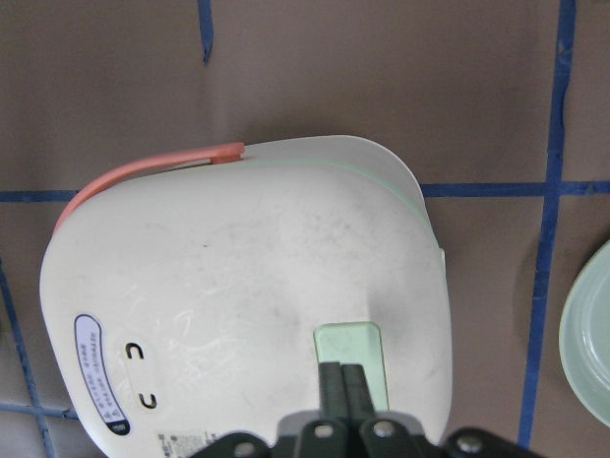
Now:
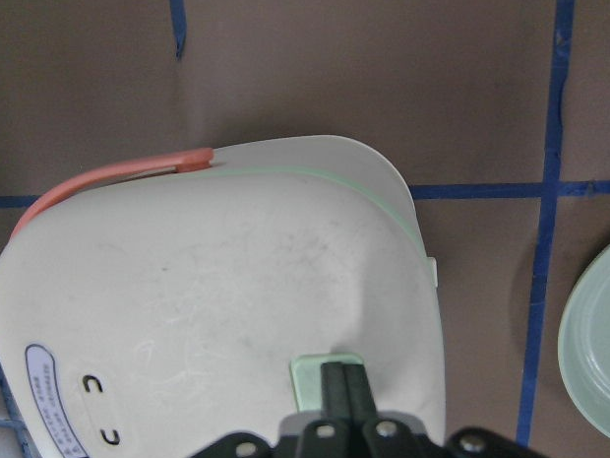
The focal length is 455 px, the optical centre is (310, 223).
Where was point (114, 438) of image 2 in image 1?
[151, 402]
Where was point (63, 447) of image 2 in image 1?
[103, 411]
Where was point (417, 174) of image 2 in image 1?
[427, 174]
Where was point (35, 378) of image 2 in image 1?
[82, 346]
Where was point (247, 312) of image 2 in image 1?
[277, 285]
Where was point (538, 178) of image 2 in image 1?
[541, 178]
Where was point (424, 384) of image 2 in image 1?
[434, 353]
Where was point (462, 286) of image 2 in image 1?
[469, 280]
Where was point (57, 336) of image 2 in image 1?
[105, 306]
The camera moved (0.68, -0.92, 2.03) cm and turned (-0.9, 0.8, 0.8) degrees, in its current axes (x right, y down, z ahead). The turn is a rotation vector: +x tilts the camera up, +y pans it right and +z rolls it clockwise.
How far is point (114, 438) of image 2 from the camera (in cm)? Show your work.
Match in image 1: (151, 402)
Lens distortion: small
Corrected for the turn = (151, 402) rotated by (0.9, -0.8, -0.8) degrees = (147, 397)
Disparity in y = 397 − 438 = -41 px
Pixels from centre = 397 − 223 = 174 px
Depth = (focal length × move down − pixels from centre × move ahead) / disparity = (455 × (-0.92) − 174 × 2.03) / (-41) = (-418.6 − 353.22) / (-41) = -771.82 / (-41) = 18.8 cm
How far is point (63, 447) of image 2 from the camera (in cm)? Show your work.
Match in image 1: (103, 411)
Lens distortion: small
Corrected for the turn = (103, 411) rotated by (0.9, -0.8, -0.8) degrees = (99, 407)
Disparity in y = 407 − 447 = -40 px
Pixels from centre = 407 − 223 = 184 px
Depth = (focal length × move down − pixels from centre × move ahead) / disparity = (455 × (-0.92) − 184 × 2.03) / (-40) = (-418.6 − 373.52) / (-40) = -792.12 / (-40) = 19.8 cm
